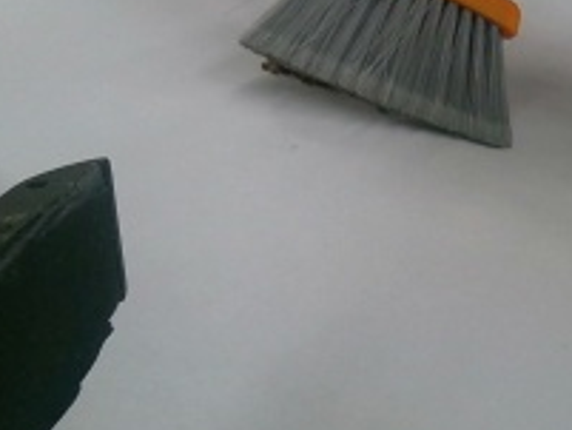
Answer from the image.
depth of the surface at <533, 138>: 0.324 metres.
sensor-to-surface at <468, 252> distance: 0.253 metres.
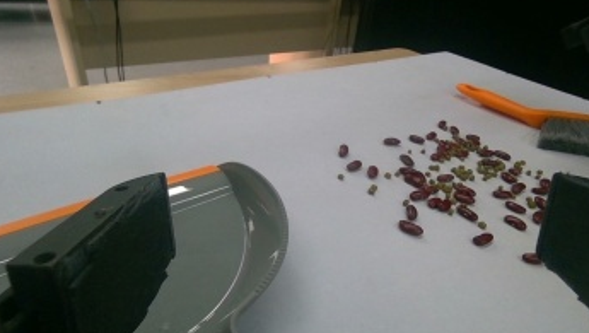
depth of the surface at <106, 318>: 0.065 metres.
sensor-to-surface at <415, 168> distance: 0.320 metres.
